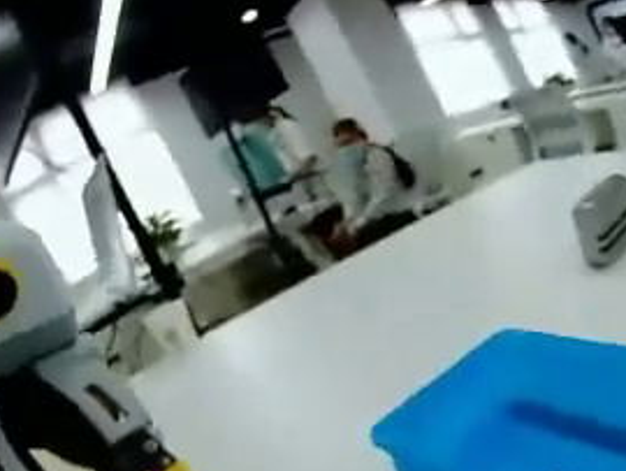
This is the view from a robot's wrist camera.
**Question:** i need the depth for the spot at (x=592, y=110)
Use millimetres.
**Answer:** about 2505 mm

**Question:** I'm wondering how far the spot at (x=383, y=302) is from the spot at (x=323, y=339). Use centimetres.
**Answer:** about 9.7 cm

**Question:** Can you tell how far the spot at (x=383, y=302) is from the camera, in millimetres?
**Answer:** about 600 mm

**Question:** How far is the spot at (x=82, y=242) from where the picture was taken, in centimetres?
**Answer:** about 400.3 cm

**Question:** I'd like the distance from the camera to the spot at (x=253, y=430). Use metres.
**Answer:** about 0.399 m

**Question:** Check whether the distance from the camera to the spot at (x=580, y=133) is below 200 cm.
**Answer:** no

